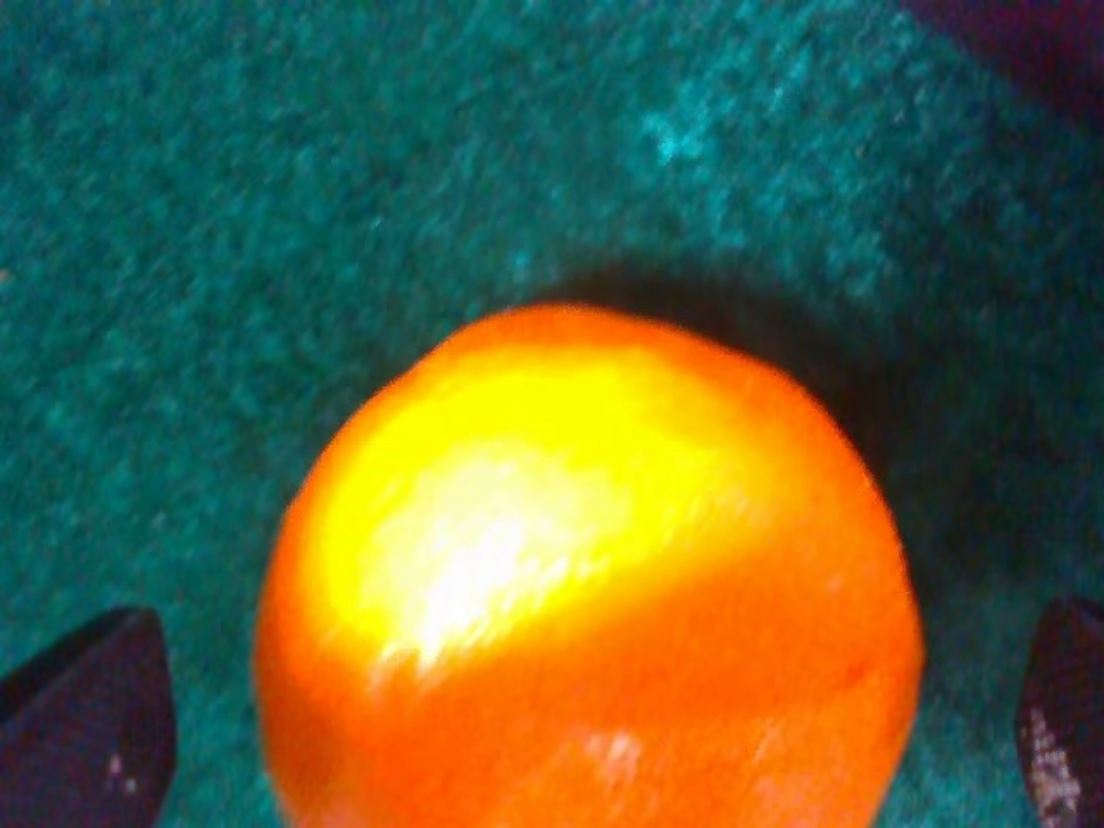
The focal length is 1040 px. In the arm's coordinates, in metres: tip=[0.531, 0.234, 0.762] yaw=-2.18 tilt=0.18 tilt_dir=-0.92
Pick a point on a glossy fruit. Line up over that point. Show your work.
Glossy fruit: at (587, 570)
Going straight down, the gripper lands at: (590, 675)
Offset right in the picture ≈ -0.002 m
Offset up in the picture ≈ 0.020 m
Picture right, in the arm's axes = (cos(yaw), sin(yaw)) = (cos(-2.18), sin(-2.18)) = (-0.572, -0.820)
Picture up, in the arm's axes = (-sin(yaw), cos(yaw)) = (0.820, -0.572)
Move = offset right × picture right + offset up × picture up = -0.002 × (-0.572, -0.820) + 0.020 × (0.820, -0.572) = (0.018, -0.010) m
Goal = tip + move = (0.531, 0.234) + (0.018, -0.010) = (0.549, 0.224) m
Distance to move = √(0.018² + (-0.010)²) = 0.021 m
Already lined up (within 0.02 m)? 0.021 ≥ 0.02, so no
